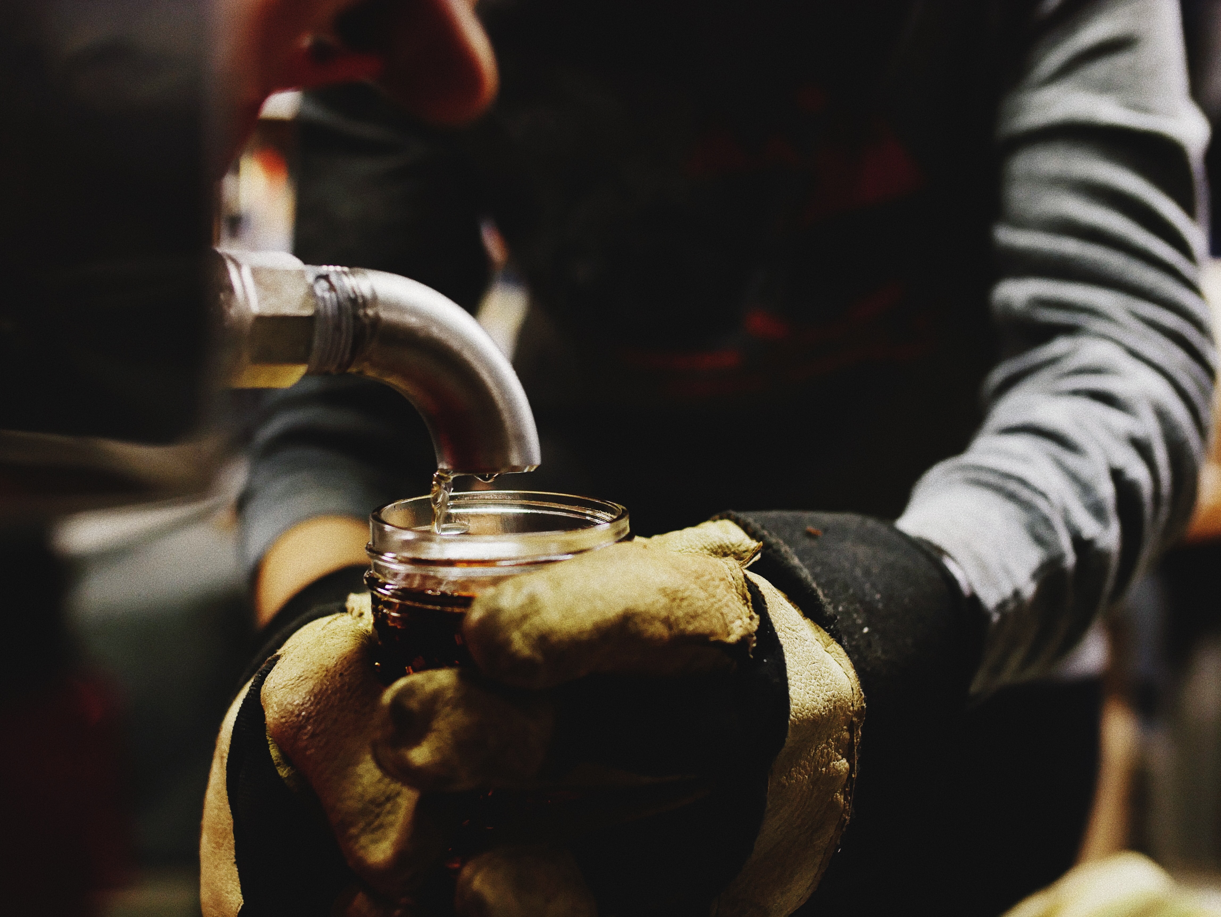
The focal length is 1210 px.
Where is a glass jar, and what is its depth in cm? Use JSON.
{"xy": [465, 564], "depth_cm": 33.3}
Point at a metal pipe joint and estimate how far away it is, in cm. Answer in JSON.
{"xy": [381, 349], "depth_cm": 34.1}
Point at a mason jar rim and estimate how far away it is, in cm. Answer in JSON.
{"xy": [493, 545], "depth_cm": 33.3}
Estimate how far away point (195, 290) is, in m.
0.246
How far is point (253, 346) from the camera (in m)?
0.323
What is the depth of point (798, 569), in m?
0.384
